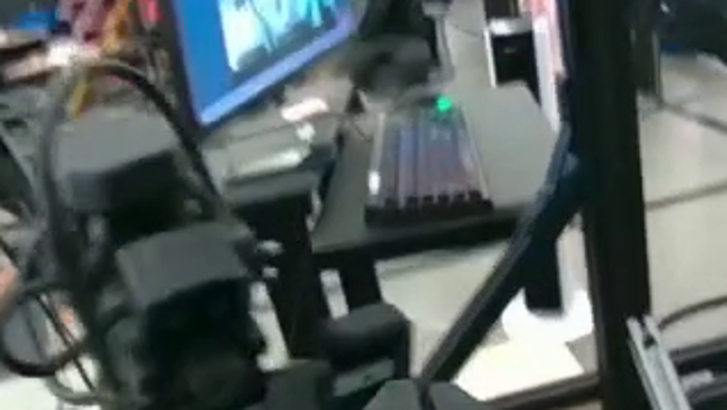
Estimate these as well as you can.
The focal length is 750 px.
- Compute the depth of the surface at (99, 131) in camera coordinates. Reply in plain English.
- Somewhere near 0.359 m.
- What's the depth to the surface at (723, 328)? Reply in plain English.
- The camera is 0.654 m from the surface at (723, 328).
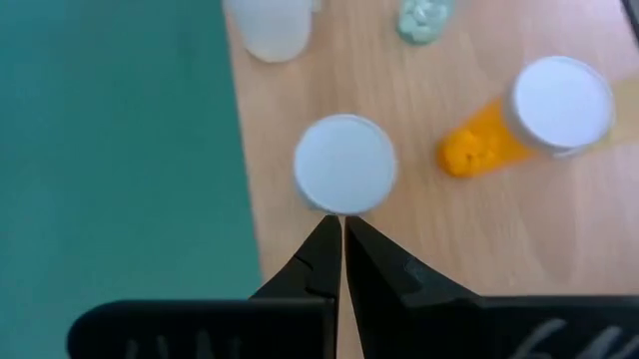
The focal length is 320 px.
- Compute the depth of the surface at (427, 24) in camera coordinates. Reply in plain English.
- Somewhere near 0.152 m.
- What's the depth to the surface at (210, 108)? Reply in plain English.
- The camera is 0.309 m from the surface at (210, 108).
